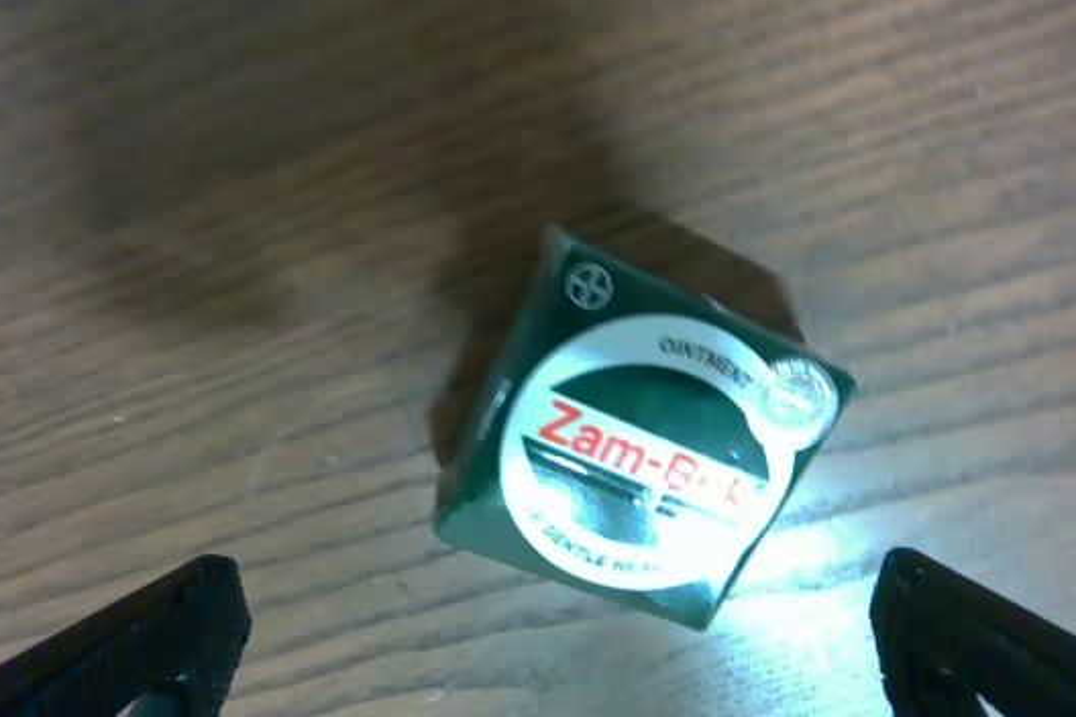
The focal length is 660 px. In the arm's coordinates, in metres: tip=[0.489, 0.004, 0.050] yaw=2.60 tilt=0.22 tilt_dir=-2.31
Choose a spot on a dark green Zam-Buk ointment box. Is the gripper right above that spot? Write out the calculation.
Dark green Zam-Buk ointment box: at (657, 410)
Going straight down, the gripper lands at: (532, 492)
Error right in the image ≈ 0.023 m
Error up in the image ≈ 0.016 m
Image right, in the arm's axes = (cos(yaw), sin(yaw)) = (cos(2.60), sin(2.60)) = (-0.857, 0.516)
Image up, in the arm's axes = (-sin(yaw), cos(yaw)) = (-0.516, -0.857)
Move = error right × image right + error up × image up = 0.023 × (-0.857, 0.516) + 0.016 × (-0.516, -0.857) = (-0.028, -0.002) m
Target = tip + move = (0.489, 0.004) + (-0.028, -0.002) = (0.461, 0.002) m
Length of the move = √((-0.028)² + (-0.002)²) = 0.028 m
Lined up (within 0.02 m)? 0.028 ≥ 0.02, so no
